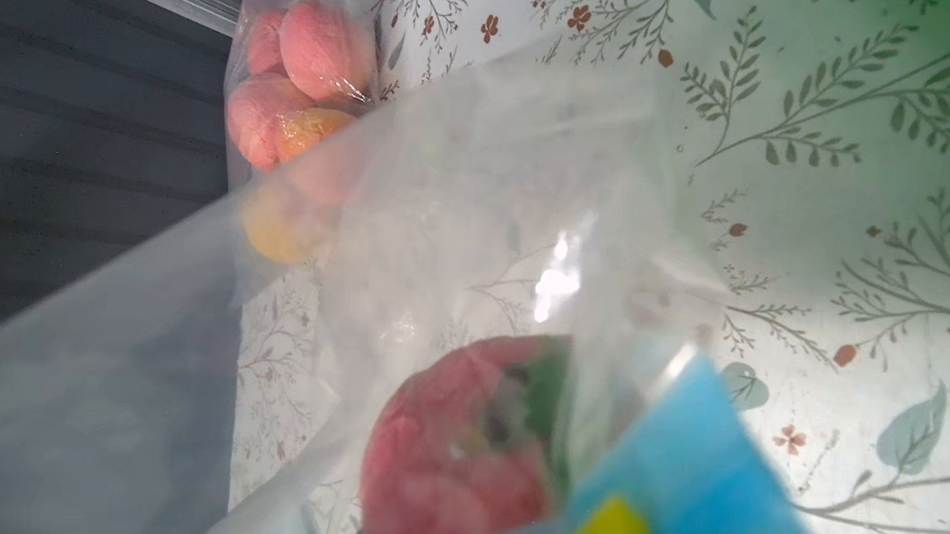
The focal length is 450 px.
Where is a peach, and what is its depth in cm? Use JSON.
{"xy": [326, 43], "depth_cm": 33.2}
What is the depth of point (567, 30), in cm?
26.2
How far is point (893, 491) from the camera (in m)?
0.159
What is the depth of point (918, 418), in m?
0.156
